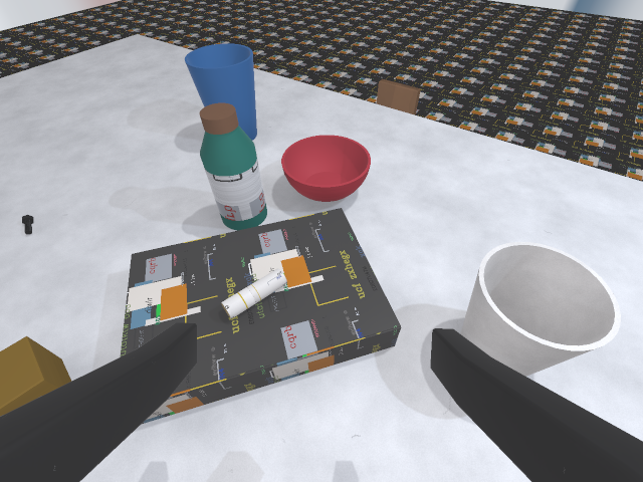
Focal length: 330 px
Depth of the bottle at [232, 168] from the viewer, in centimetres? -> Estimated at 29.3 centimetres.
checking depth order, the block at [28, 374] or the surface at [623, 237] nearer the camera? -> The block at [28, 374] is in front.
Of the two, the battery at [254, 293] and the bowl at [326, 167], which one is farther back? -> I'd go with the bowl.
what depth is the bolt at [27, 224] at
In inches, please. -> It's roughly 13.9 inches from the lens.
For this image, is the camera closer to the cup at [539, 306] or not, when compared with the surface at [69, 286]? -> Yes
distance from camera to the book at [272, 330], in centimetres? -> Approximately 23.9 centimetres.
